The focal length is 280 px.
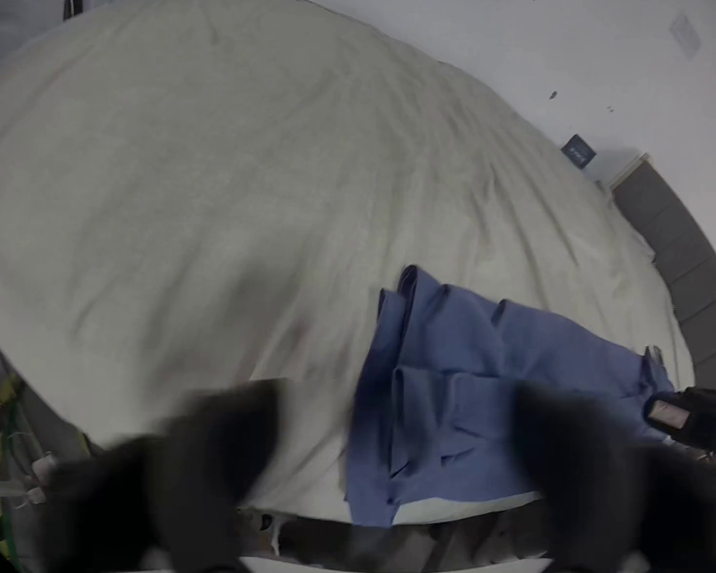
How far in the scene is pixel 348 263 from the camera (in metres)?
0.192

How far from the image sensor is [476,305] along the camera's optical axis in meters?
0.201

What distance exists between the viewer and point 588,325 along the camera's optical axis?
0.966ft

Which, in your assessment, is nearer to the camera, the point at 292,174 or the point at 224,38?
the point at 292,174

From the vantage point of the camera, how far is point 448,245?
0.239m

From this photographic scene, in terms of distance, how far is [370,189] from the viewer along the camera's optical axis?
232 millimetres

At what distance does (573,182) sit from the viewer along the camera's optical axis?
62.2cm

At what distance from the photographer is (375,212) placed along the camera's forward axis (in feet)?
0.730

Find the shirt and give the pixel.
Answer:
(479,387)

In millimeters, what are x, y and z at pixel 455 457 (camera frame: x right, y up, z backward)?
(59, -113, -153)

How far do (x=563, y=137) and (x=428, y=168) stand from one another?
1187 millimetres

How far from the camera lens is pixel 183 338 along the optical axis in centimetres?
13.3

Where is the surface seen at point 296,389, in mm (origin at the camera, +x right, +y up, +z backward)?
(-34, -57, -146)

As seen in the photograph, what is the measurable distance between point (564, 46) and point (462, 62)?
45.0 cm

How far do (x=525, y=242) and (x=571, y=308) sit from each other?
10.9 centimetres

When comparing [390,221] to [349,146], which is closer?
[390,221]

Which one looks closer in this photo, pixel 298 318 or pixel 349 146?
pixel 298 318

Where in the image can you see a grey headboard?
(683,260)

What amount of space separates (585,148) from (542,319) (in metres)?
1.307
